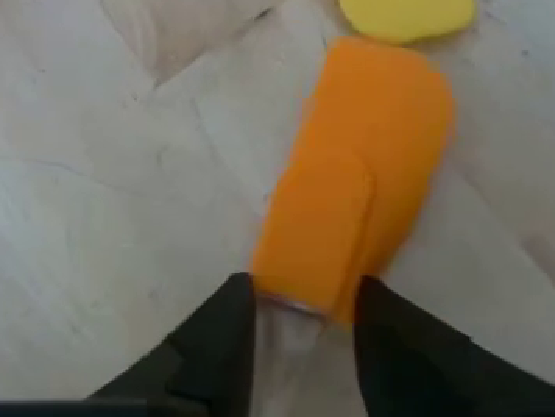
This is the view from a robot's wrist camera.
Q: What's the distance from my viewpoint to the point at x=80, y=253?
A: 9.5 centimeters, roughly.
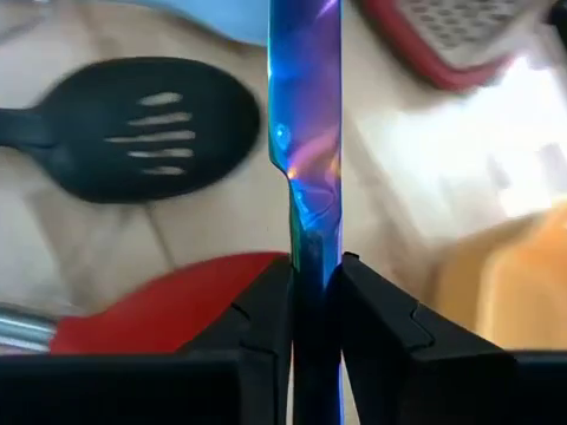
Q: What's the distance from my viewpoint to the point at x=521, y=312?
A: 25.4 centimeters, roughly.
